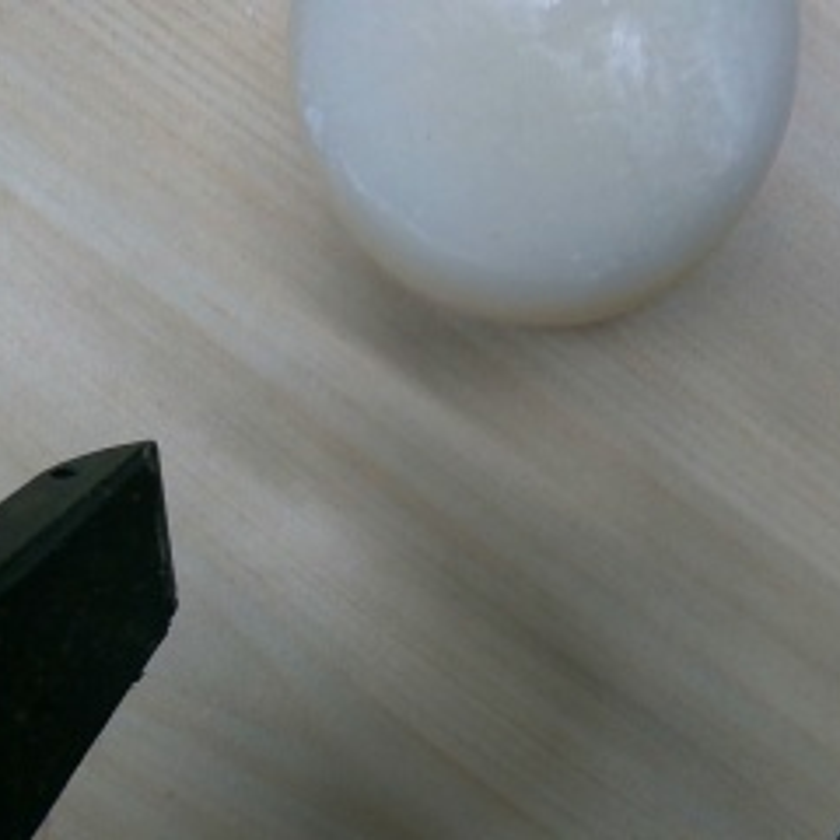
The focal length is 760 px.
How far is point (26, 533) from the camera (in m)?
0.069
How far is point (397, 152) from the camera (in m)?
0.094
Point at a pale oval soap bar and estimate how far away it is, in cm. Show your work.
Position in the image: (547, 131)
Edge pixels: (323, 161), (768, 161)
Span in pixels = 768 - 323 = 445 px
Physical span ~ 5.6 cm
Distance = focal length * physical span / span in pixels = 760 * 5.6 / 445 = 9.6 cm
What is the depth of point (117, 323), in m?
0.131
